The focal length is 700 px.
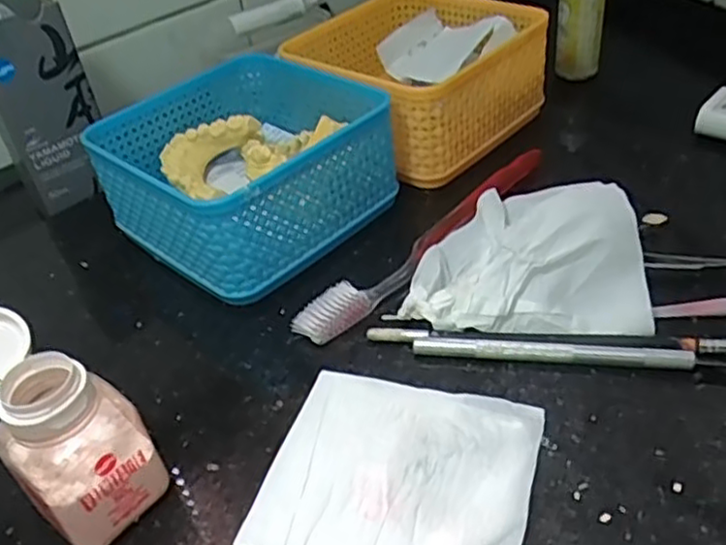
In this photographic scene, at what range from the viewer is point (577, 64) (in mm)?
537

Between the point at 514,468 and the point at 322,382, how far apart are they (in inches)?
3.47

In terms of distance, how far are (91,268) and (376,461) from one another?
0.695ft

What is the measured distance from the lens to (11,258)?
0.425 m

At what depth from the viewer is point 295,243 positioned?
1.165ft

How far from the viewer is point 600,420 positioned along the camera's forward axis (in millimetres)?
274

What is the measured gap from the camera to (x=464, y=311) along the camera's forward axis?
310mm

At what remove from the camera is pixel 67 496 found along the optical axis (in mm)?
237

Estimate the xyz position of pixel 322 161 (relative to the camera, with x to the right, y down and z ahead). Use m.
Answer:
(-0.020, -0.055, 0.347)

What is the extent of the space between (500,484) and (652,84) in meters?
0.478

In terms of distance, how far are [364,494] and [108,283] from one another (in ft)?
0.655

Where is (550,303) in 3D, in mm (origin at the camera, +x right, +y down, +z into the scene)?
(83, 14, 310)

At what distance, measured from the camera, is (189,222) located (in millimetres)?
330

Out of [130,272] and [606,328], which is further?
[130,272]

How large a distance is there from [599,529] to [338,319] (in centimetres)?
14.2

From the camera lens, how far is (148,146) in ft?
1.347

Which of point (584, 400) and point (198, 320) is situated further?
point (198, 320)

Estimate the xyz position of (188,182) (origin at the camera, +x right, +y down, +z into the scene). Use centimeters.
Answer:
(-10.1, -5.2, 40.4)

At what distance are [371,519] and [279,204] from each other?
155mm

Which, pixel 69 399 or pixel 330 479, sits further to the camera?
pixel 330 479

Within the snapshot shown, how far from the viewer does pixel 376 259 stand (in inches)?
14.54

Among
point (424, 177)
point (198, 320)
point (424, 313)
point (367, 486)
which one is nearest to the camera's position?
point (367, 486)

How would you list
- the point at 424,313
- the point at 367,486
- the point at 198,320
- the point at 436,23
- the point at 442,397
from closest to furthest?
the point at 367,486 < the point at 442,397 < the point at 424,313 < the point at 198,320 < the point at 436,23
